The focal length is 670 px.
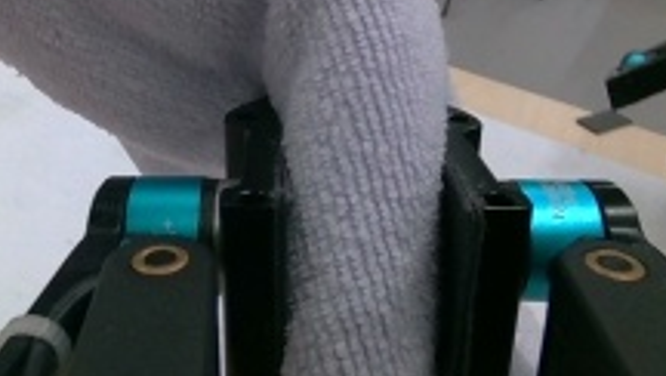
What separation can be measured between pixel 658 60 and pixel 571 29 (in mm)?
2214

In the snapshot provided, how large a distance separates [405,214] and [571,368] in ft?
0.080

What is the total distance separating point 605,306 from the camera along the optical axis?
0.068 meters

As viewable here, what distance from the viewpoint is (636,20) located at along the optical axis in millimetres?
2601

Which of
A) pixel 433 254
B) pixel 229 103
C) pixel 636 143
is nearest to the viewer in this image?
pixel 433 254

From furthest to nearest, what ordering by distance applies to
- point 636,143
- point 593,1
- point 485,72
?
point 593,1
point 485,72
point 636,143

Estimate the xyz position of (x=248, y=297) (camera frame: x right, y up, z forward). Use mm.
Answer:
(-10, -13, 80)

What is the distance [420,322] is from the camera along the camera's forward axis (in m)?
0.084

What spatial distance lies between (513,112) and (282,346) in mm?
468

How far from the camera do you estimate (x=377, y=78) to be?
0.276 feet

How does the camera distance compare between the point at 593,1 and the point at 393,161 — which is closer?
the point at 393,161

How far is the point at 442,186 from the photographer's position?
3.44 inches

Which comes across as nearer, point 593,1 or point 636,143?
point 636,143

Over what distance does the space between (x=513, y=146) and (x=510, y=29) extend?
6.695ft

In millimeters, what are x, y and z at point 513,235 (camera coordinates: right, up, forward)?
(20, -5, 78)

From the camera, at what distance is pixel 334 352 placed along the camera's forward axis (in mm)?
81

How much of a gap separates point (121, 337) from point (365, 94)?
0.136 ft

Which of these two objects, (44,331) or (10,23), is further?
(10,23)

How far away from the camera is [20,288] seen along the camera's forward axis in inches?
11.50

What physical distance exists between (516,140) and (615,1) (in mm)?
2620

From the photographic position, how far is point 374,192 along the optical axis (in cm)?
8.2

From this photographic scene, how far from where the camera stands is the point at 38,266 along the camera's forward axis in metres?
0.304

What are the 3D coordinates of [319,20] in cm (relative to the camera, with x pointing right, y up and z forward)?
(-0.2, 2.2, 8.5)
